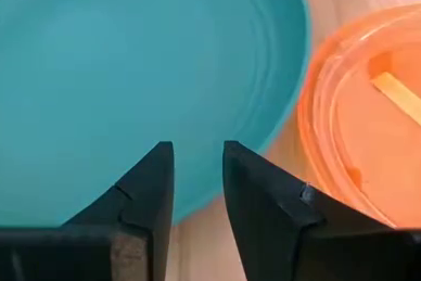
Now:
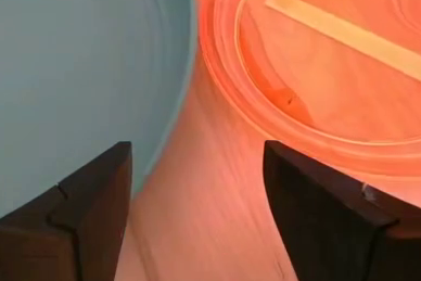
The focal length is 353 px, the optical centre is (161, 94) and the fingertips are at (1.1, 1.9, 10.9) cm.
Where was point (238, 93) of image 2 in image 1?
[320, 156]
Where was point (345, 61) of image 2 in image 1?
out of view
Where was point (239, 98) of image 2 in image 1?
[318, 160]
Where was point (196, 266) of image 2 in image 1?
out of view
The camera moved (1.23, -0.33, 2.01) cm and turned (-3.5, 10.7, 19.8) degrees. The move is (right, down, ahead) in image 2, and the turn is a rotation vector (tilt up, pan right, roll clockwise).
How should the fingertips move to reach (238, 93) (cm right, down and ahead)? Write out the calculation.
Match in image 1: (320, 156)
Lens distortion: small, but there's too little parallax to triangulate reliably
Depth by eye ≈ 16.3 cm
Right of the camera = (x − centre x) × depth / focal length = (238 − 161) × 16.3 / 353 = 3.6 cm
Down from the camera = (y − centre y) × depth / focal length = (93 − 94) × 16.3 / 353 = 0.0 cm
From the fingertips = (right, down, depth) − fingertips = (3.6, 0.0, 16.3) − (1.1, 1.9, 10.9) = (2.5, -1.9, 5.4) cm
Is that point where the fingertips would close? no
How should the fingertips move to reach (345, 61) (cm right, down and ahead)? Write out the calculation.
Match in image 1: out of view, so can't triangulate
Depth by eye ≈ 16.3 cm
Right of the camera = (x − centre x) × depth / focal length = (345 − 161) × 16.3 / 353 = 8.5 cm
Down from the camera = (y − centre y) × depth / focal length = (61 − 94) × 16.3 / 353 = -1.5 cm
From the fingertips = (right, down, depth) − fingertips = (8.5, -1.5, 16.3) − (1.1, 1.9, 10.9) = (7.4, -3.4, 5.4) cm
Is that point where the fingertips would close? no
